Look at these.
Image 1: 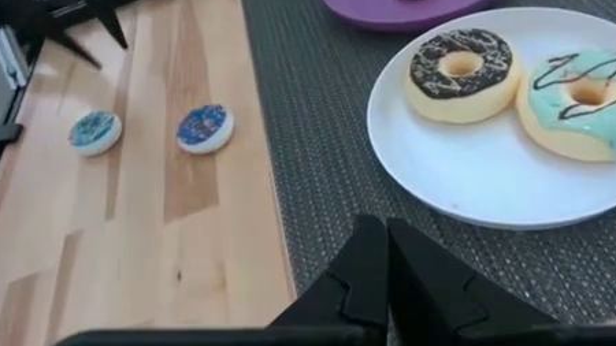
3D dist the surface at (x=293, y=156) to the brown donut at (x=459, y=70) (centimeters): 13.9
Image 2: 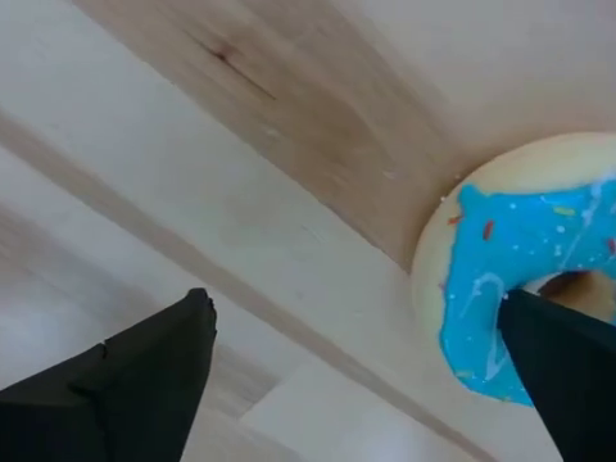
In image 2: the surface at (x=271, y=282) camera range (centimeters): 13.1
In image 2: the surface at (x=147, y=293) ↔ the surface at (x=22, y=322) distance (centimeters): 4.5
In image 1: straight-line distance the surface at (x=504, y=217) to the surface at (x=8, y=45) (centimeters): 59.6
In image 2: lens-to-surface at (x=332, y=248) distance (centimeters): 12.6
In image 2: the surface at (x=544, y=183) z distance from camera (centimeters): 9.3
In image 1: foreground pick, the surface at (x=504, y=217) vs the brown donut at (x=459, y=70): surface at (x=504, y=217)
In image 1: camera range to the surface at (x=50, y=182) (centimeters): 42.7
